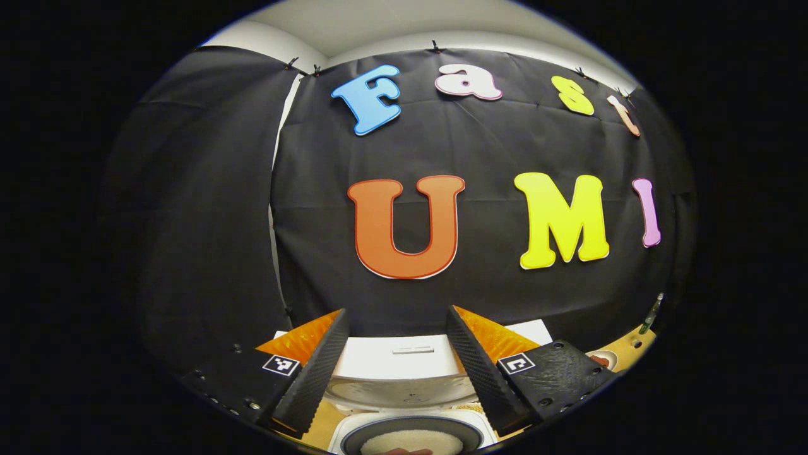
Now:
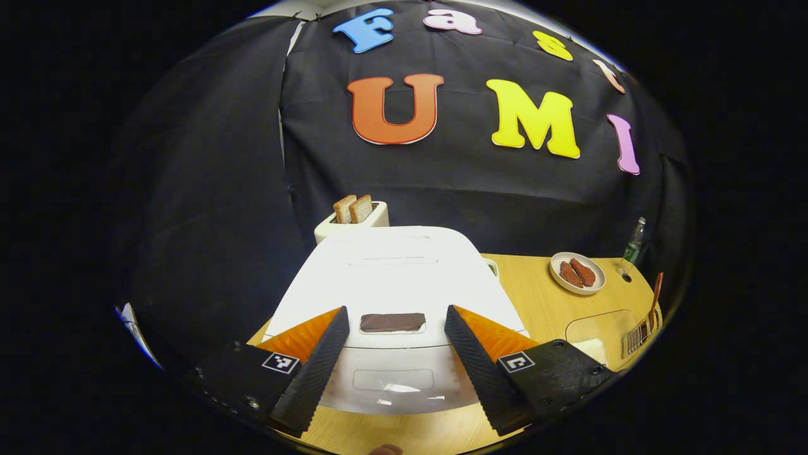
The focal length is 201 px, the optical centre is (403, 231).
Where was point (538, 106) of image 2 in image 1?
[569, 203]
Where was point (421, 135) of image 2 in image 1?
[439, 268]
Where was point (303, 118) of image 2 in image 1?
[298, 229]
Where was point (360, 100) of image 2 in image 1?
[363, 215]
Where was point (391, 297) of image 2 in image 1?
out of view
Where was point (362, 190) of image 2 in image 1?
[371, 326]
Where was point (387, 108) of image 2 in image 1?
[396, 229]
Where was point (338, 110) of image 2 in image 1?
[339, 224]
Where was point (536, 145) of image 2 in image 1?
[567, 257]
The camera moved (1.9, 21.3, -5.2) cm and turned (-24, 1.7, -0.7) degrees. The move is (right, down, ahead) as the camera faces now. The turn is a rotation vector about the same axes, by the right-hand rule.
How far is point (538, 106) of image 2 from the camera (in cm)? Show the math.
In image 1: (569, 203)
Lens distortion: too large to triangulate
Estimated depth ≈ 40.9 cm
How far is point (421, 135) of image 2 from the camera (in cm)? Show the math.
In image 1: (439, 268)
Lens distortion: too large to triangulate
Estimated depth ≈ 53.0 cm
